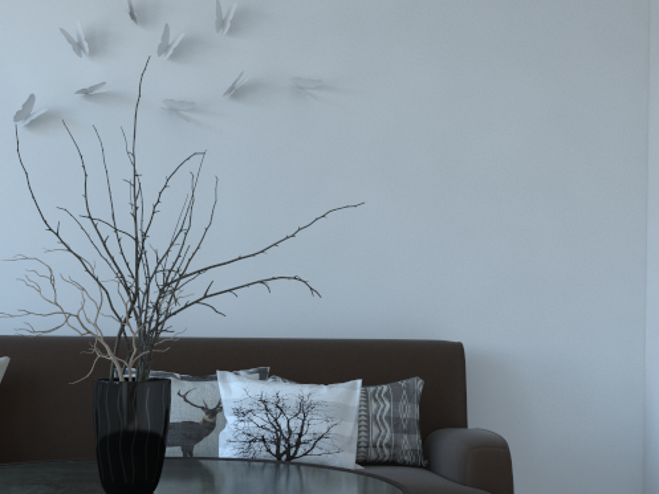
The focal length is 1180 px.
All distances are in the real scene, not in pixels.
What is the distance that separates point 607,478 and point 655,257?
33.8 inches

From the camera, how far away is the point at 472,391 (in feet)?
14.1

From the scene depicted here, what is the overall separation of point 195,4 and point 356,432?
162 cm

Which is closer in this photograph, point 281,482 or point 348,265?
point 281,482

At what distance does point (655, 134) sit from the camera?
4360 mm

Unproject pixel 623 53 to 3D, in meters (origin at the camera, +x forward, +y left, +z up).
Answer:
(4.43, -1.13, 0.74)

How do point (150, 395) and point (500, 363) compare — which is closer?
point (150, 395)

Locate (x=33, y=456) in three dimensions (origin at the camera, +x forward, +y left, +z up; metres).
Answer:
(3.77, 0.91, -0.65)

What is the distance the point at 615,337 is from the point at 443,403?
819 mm

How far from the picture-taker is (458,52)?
14.2 ft

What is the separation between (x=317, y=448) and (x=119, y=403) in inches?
37.9

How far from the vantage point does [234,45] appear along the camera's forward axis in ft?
13.9

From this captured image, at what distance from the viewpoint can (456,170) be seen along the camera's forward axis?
14.2ft

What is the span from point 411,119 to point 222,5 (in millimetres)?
779

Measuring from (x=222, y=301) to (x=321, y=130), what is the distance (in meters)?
0.70

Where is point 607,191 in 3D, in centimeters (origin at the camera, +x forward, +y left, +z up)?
(440, -106, 21)

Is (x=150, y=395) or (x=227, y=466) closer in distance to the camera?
(x=150, y=395)

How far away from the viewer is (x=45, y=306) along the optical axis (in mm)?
4098

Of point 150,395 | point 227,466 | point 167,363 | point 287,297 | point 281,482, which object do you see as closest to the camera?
point 150,395

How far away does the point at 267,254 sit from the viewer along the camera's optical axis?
4.21 meters

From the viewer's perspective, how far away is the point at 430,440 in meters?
3.90

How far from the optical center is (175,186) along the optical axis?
4.18 metres

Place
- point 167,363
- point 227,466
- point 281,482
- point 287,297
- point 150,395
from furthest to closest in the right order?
point 287,297 > point 167,363 > point 227,466 > point 281,482 > point 150,395
